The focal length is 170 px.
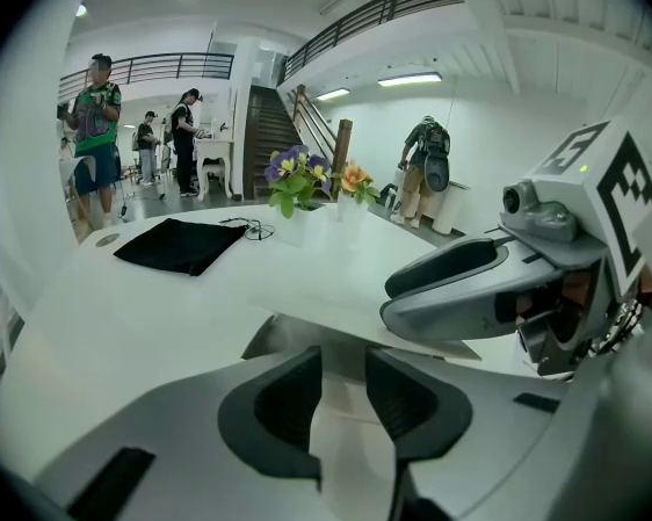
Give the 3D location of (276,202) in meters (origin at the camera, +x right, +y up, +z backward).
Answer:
(-0.069, 0.080, -0.234)

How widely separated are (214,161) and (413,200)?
2.824 m

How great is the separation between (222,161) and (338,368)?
2.799 m

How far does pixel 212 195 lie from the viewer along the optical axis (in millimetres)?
2262

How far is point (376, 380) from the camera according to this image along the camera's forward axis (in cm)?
8.5

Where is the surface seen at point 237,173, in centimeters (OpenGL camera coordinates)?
(-114.9, 110.6, -200.6)

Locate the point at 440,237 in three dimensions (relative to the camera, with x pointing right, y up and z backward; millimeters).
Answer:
(1581, 327, -2132)

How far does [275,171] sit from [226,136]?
8.236ft

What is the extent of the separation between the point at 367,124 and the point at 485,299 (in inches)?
165.51

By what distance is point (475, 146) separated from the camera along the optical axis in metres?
1.709

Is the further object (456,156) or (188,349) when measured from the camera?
(456,156)

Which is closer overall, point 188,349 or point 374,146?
point 188,349

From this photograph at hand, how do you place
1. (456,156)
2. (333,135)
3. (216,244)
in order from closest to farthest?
(216,244) → (456,156) → (333,135)

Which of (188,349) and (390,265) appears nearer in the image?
(188,349)

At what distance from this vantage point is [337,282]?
0.235m

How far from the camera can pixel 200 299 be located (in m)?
0.175

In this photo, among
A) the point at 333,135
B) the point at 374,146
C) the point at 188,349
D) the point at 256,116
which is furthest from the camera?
the point at 374,146

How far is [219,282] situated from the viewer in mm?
204

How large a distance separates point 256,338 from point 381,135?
12.739 ft

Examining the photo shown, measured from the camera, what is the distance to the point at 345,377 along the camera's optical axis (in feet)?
0.425

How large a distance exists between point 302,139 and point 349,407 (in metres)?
4.186

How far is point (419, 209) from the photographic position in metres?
2.180

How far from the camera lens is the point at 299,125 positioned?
3269 mm
